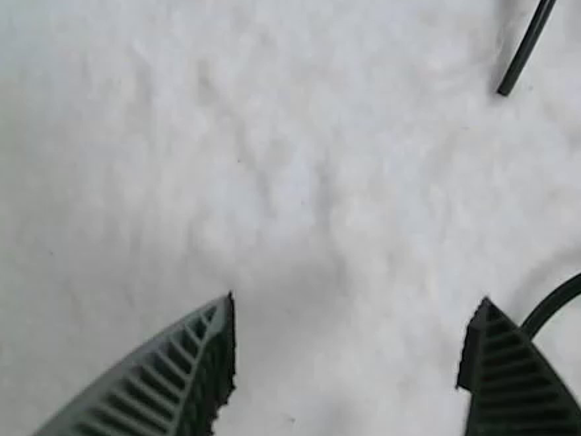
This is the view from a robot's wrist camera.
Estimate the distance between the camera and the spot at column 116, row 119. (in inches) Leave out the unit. 6.5
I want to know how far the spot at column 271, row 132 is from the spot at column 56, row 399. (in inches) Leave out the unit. 3.6
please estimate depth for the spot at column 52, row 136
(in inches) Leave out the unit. 6.6
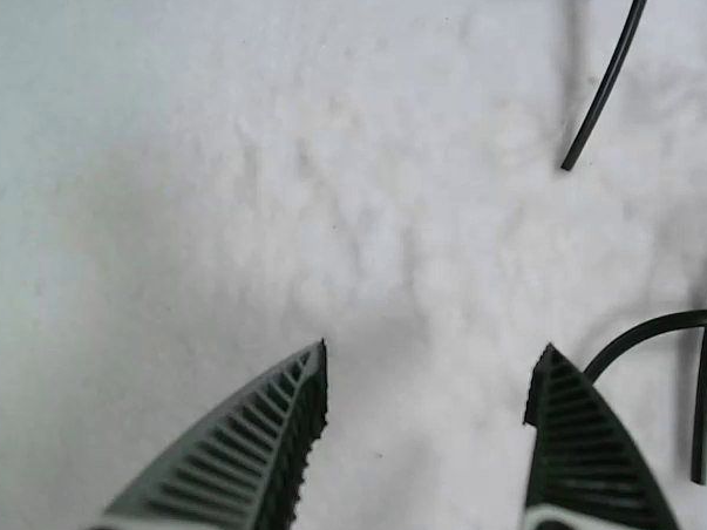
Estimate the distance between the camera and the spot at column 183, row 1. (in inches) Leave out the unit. 7.1
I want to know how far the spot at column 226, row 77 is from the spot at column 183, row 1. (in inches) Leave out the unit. 1.3
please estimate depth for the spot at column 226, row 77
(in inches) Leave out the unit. 6.8
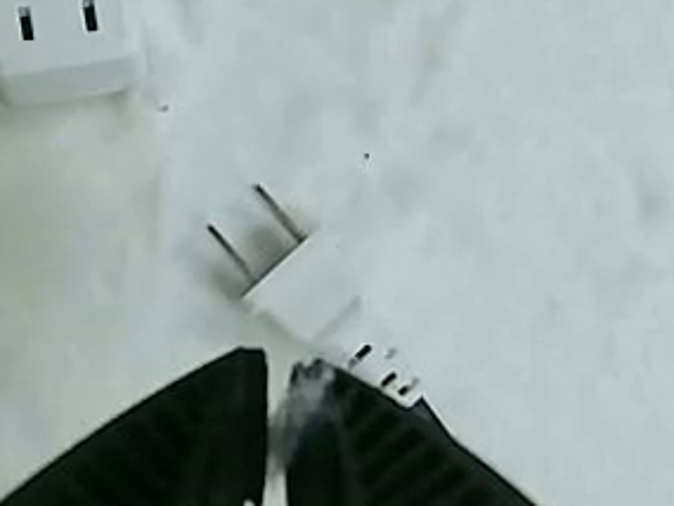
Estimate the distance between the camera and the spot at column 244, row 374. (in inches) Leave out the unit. 5.1
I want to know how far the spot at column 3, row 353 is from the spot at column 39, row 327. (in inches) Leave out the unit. 0.3
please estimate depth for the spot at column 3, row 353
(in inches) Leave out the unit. 8.3
